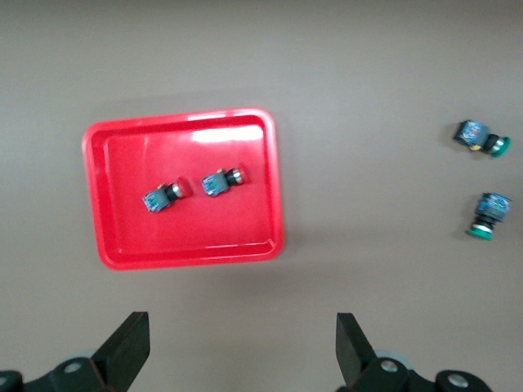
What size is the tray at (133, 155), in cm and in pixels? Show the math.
Real span ≈ 33.5 cm
Edge pixels: (90, 197), (279, 182)
Apparent span = √((279 - 90)² + (197 - 182)²) = 190 px
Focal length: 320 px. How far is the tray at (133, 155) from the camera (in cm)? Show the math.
Depth = focal length × real span / apparent span = 320 × 33.5 / 190 = 56.4 cm
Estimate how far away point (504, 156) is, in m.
0.55
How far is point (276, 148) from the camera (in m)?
0.56
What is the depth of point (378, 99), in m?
0.55
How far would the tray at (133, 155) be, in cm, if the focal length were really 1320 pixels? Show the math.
Depth = focal length × real span / apparent span = 1320 × 33.5 / 190 = 232.7 cm
